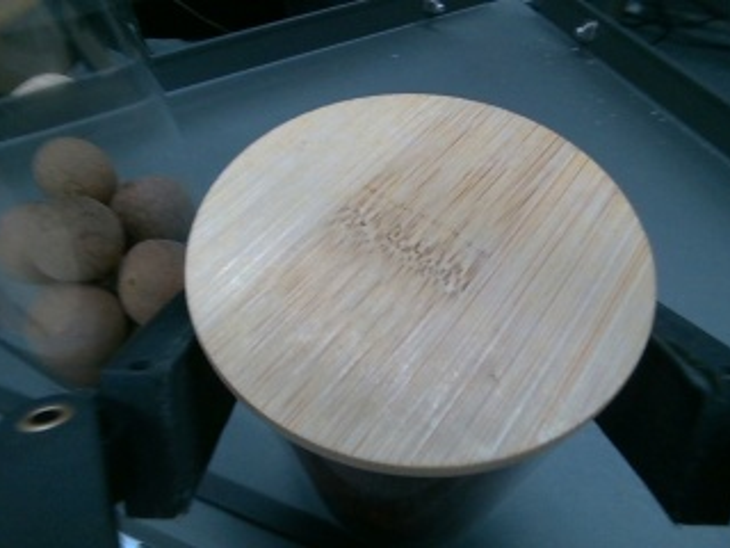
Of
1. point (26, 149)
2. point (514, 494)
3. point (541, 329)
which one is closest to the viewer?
point (541, 329)

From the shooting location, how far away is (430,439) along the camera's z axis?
0.048 metres

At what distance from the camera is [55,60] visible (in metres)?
0.074

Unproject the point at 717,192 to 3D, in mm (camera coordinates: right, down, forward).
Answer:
(137, -32, 192)

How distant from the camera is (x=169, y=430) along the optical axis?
0.068 m

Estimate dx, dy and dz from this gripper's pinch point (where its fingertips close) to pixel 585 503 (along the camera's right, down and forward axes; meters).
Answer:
(0.050, 0.054, 0.018)

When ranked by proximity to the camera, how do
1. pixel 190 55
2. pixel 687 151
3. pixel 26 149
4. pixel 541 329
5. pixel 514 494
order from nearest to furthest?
pixel 541 329 → pixel 26 149 → pixel 514 494 → pixel 687 151 → pixel 190 55

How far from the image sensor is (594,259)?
0.197ft

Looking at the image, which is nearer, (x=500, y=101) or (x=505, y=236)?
(x=505, y=236)

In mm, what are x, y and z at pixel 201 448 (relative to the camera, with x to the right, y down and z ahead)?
(-26, 28, 78)

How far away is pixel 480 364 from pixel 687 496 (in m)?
0.038

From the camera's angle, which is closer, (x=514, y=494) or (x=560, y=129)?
(x=514, y=494)

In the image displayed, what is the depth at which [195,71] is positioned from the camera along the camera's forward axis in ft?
0.761

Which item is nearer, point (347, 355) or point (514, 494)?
point (347, 355)

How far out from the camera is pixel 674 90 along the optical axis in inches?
8.32

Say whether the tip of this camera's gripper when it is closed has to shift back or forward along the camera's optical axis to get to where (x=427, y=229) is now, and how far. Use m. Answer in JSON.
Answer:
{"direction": "back", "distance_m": 0.038}

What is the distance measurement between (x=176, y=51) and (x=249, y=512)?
196 mm

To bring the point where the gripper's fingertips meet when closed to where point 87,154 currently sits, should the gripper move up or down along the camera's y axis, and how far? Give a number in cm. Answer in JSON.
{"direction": "up", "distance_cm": 2.7}

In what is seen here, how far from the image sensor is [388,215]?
2.99 inches

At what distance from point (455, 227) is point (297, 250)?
0.93 inches

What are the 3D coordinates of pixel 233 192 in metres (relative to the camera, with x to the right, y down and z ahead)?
(-0.018, -0.011, 0.069)

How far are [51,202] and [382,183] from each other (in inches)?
2.31

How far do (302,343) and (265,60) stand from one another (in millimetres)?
217

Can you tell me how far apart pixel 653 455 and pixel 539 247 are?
35 mm

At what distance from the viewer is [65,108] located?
3.12 inches

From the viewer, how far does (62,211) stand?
0.090 metres

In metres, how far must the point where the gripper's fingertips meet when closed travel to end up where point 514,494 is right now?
0.064
